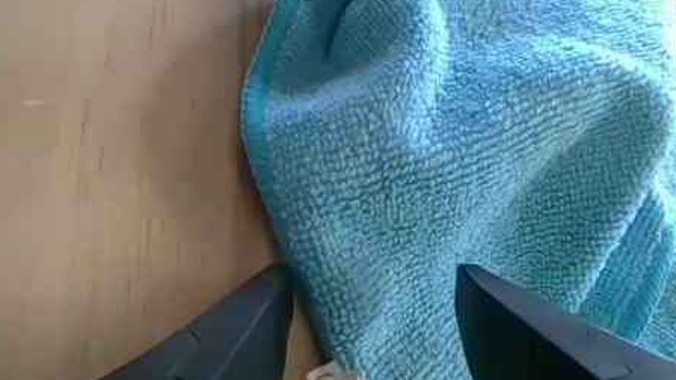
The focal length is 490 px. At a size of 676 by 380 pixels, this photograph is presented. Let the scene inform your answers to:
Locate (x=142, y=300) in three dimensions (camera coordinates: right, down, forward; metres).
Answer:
(-0.037, 0.021, 0.092)

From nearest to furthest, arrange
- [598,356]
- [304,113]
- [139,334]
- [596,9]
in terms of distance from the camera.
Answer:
[598,356] < [139,334] < [304,113] < [596,9]

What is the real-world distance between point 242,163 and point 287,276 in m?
0.029

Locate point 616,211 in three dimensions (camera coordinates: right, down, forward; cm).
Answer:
(7.4, 0.6, 13.1)

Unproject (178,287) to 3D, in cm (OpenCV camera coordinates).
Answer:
(-3.2, 1.9, 9.6)

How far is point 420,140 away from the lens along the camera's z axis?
0.364 ft

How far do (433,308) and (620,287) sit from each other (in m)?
0.074

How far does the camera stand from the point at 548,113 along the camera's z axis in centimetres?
12.2

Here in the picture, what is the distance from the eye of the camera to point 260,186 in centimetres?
10.9

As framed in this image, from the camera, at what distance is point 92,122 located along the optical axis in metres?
0.098

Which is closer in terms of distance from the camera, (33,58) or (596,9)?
(33,58)

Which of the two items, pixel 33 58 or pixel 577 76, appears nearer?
pixel 33 58

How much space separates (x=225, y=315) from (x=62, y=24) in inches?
2.82

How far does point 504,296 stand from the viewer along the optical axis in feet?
0.284

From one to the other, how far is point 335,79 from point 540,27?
0.059m

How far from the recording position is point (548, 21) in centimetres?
13.5

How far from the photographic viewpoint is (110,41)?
10.5cm

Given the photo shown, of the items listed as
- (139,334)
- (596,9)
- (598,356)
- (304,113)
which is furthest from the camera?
(596,9)

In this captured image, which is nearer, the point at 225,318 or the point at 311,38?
the point at 225,318

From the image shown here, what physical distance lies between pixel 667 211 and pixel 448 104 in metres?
0.099

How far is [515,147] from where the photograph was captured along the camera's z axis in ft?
0.389

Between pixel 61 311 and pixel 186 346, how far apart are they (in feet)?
0.108

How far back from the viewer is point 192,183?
0.105 metres
